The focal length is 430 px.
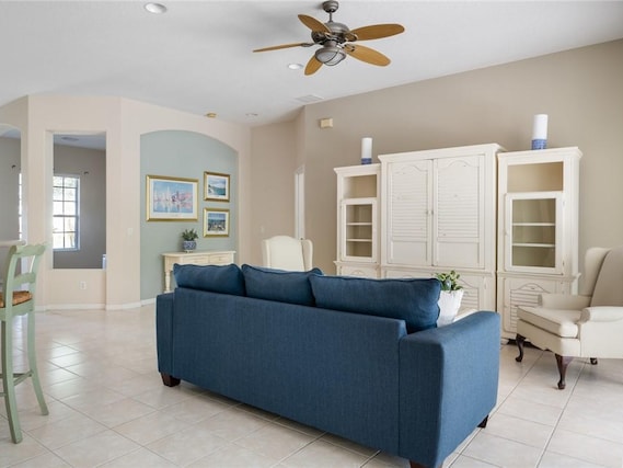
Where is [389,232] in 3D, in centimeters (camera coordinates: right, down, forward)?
(87, -1, 491)

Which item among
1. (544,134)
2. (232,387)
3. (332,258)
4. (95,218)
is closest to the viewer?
(232,387)

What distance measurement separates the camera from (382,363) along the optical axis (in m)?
2.09

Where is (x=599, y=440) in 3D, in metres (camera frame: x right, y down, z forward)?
(1.58, 1.13, 2.42)

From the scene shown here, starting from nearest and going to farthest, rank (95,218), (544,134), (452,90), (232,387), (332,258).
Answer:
(232,387) → (544,134) → (452,90) → (332,258) → (95,218)

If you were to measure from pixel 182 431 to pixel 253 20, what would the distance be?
3175 millimetres

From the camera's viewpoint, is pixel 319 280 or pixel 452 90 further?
pixel 452 90

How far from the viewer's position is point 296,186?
7089 mm

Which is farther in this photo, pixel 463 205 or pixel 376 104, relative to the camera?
pixel 376 104

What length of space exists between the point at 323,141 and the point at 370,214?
1513 millimetres

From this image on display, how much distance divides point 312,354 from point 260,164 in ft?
18.6

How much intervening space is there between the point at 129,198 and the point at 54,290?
1.62 meters

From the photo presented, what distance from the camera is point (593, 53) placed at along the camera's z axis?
168 inches

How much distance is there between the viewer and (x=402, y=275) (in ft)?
15.9

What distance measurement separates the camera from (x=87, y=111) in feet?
18.9

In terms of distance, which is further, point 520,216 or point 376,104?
point 376,104

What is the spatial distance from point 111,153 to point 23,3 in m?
2.67

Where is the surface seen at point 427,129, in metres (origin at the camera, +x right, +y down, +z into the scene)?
(1.39, -1.25, 5.26)

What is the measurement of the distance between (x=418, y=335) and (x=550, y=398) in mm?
1645

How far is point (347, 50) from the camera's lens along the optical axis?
3.47m

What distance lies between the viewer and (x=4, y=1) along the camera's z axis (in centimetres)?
326

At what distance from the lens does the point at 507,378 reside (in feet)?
11.2

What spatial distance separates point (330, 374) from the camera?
2.26m
